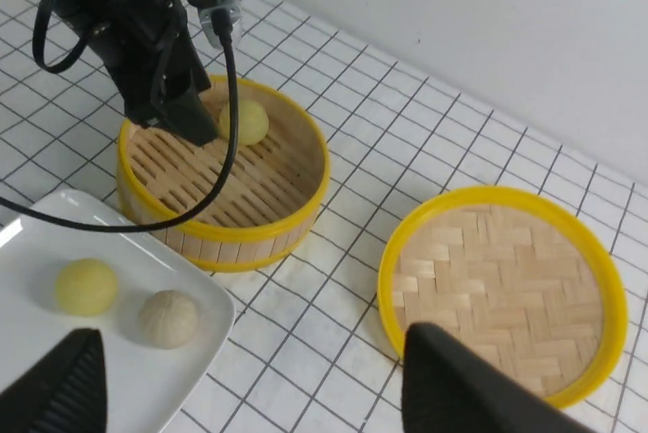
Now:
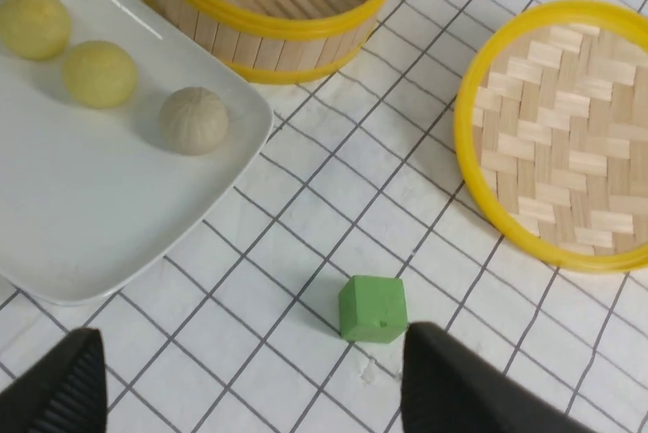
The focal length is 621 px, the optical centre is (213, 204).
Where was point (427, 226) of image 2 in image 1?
[376, 393]
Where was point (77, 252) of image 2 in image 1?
out of view
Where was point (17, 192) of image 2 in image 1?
hidden
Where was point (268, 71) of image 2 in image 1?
[230, 263]
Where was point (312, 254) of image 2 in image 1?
[277, 431]
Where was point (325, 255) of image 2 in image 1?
[288, 431]
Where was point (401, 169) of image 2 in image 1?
[350, 341]
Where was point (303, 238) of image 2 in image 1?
[268, 416]
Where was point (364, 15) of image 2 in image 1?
[306, 213]
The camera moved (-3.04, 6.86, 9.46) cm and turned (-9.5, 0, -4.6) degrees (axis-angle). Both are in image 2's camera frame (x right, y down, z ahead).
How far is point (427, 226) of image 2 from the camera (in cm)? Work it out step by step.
Match in image 1: (376, 393)
Lens distortion: small
Without the rotation = (376, 393) rotated by (9.5, 0, 4.6) degrees = (359, 297)
Disparity in y = 297 - 226 = 71 px
Pixels from centre = 297 - 204 = 93 px
Depth = (focal length × move down - pixels from centre × move ahead) / disparity = (621 × 6.86 - 93 × 9.46) / 71 = (4260.06 - 879.78) / 71 = 3380.28 / 71 = 47.6 cm
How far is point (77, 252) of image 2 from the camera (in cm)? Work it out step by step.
Match in image 1: out of view, so can't triangulate
Estimated depth ≈ 41.5 cm
